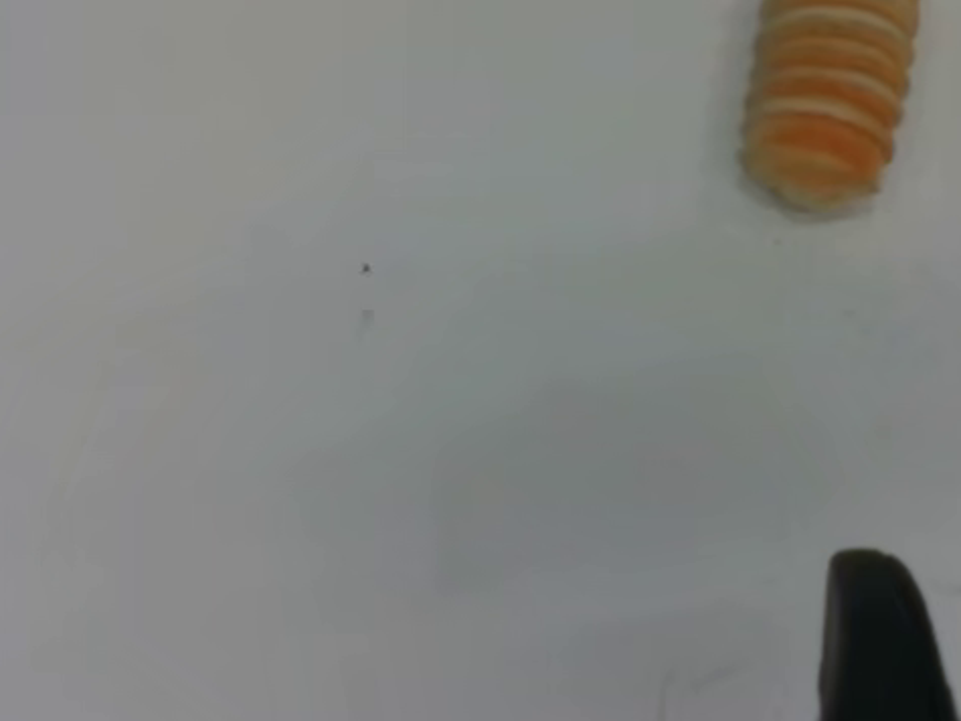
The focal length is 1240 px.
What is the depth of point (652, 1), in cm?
54.7
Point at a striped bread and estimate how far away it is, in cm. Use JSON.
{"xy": [838, 23], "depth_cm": 44.9}
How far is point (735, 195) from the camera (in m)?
0.494
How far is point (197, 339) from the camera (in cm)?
46.8
